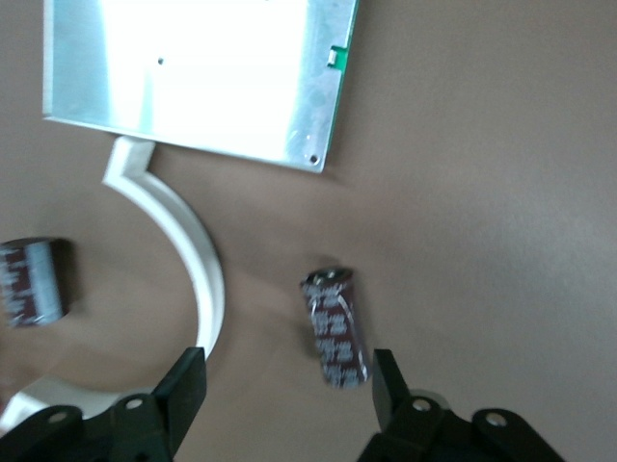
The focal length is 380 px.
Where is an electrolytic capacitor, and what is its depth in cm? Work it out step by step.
Position in the image: (329, 286)
Opposite edges: (324, 268), (347, 386)
Apparent span = √((347 − 324)² + (386 − 268)²) = 120 px
True span ≈ 6.7 cm
Depth = focal length × true span / apparent span = 380 × 6.7 / 120 = 21.2 cm
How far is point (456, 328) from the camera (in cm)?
22.1
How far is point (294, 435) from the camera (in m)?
0.24
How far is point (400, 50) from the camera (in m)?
0.19
